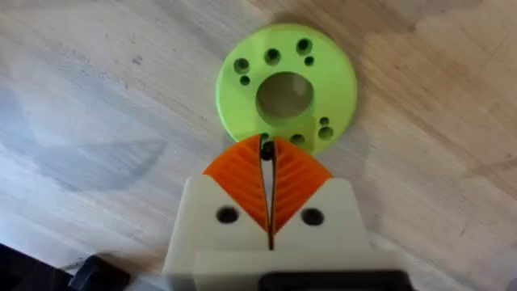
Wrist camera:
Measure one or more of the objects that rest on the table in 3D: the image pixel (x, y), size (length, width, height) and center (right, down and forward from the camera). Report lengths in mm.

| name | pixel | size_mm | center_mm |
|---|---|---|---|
| green disc with holes | [292, 82] | [87, 74, 20] | [19, -38, 191] |

